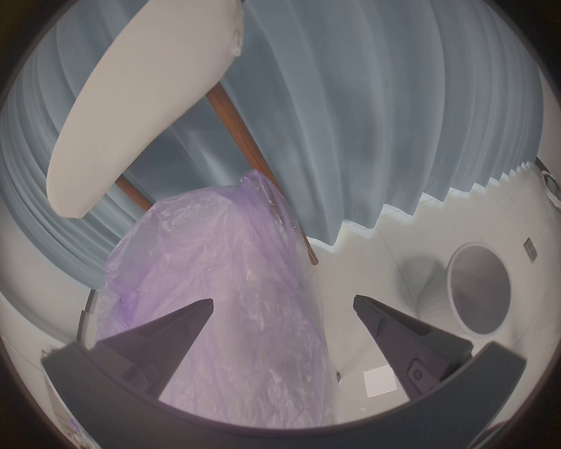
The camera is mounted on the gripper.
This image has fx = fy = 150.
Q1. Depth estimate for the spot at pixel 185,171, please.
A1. 350 mm

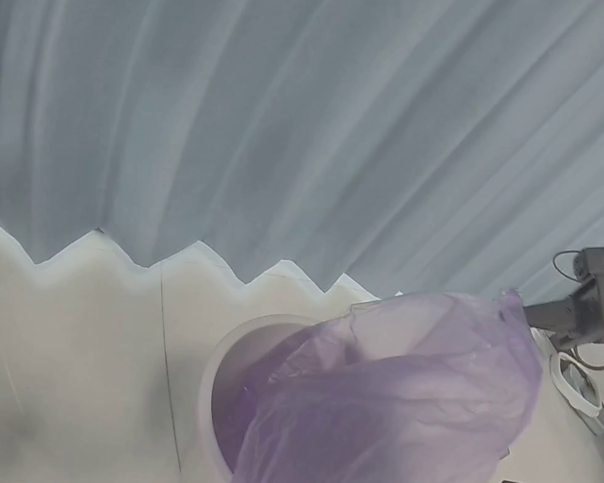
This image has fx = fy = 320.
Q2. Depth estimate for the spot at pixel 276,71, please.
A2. 486 mm

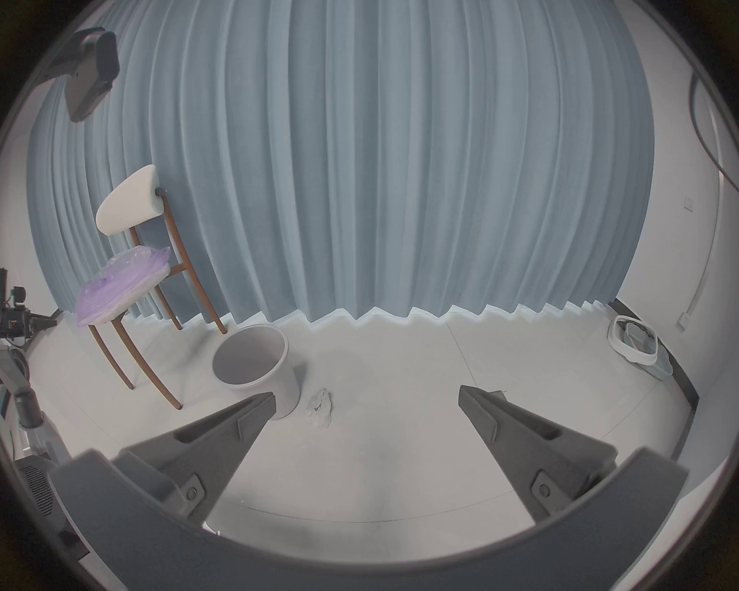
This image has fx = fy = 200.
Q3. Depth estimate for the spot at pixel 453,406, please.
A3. 565 mm

